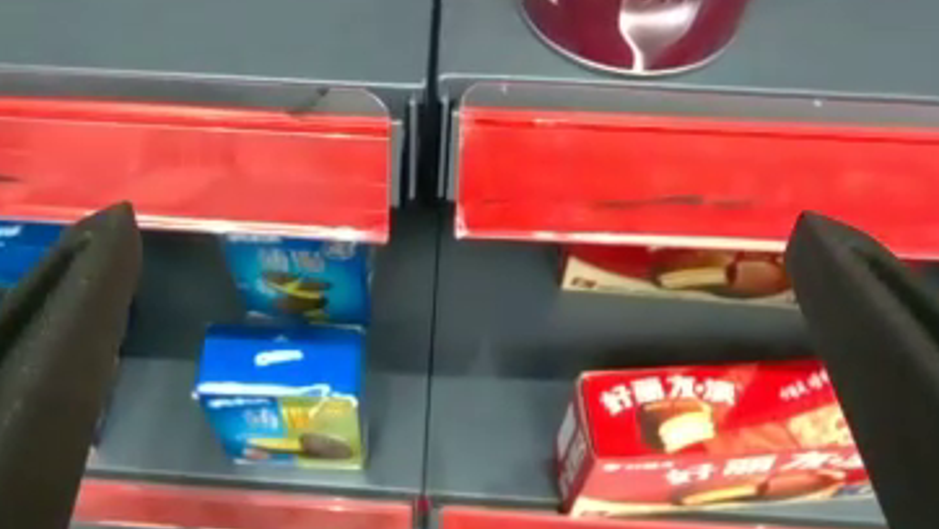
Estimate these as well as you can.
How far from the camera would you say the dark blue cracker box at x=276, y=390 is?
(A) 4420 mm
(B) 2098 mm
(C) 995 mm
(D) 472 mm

D

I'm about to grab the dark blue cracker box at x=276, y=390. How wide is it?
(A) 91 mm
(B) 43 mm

A

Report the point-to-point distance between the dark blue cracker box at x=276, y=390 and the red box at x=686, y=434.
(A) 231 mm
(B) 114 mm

A

